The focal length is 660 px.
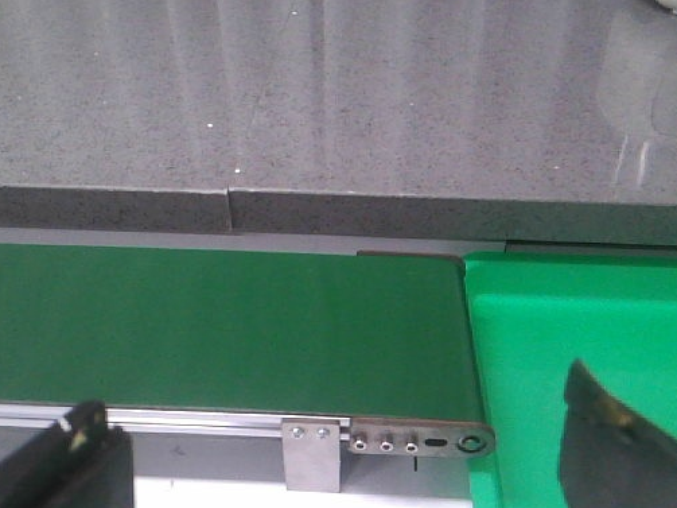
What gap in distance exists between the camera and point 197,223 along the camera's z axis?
535 mm

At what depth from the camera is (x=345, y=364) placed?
16.09 inches

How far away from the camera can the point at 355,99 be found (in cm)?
65.7

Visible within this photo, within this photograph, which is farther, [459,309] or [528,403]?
[528,403]

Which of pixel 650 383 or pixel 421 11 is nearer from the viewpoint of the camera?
pixel 650 383

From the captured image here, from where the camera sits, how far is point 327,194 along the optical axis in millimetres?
519

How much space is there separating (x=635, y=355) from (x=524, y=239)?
0.121 metres

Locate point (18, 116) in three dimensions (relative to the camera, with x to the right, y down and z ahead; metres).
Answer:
(-0.298, -0.128, 0.618)

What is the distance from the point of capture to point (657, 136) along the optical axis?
597 mm

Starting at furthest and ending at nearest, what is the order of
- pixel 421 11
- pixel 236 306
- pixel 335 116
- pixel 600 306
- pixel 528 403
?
pixel 421 11 > pixel 335 116 > pixel 600 306 > pixel 528 403 > pixel 236 306

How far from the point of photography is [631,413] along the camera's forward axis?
0.329 feet

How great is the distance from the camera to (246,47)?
2.518 feet

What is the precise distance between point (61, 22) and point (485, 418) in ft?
2.398

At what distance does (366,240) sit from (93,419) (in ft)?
1.468

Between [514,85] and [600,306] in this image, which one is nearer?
[600,306]

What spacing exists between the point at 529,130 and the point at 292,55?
0.944ft

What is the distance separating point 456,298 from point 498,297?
0.118 m

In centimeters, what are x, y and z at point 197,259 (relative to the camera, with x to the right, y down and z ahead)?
(-10.4, 0.4, 48.4)

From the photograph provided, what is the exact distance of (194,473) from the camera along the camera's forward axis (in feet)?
1.404

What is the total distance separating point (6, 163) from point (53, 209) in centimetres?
6.1

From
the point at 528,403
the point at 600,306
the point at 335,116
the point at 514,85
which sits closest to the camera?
the point at 528,403

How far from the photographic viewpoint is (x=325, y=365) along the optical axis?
0.407 metres

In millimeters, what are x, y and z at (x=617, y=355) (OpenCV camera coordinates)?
(214, 78, 516)
